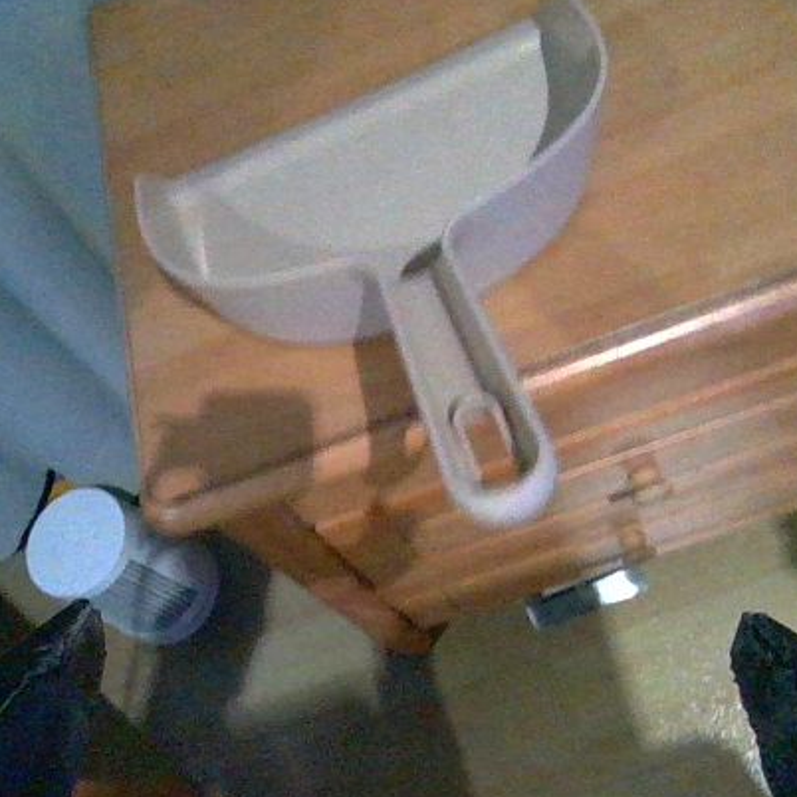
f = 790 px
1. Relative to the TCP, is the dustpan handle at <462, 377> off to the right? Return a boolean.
true
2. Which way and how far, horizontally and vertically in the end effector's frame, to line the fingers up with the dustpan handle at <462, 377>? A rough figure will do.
It's 0.03 meters right and 0.03 meters down.
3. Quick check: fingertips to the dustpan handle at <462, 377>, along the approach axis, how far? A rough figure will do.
About 0.15 meters along the axis.
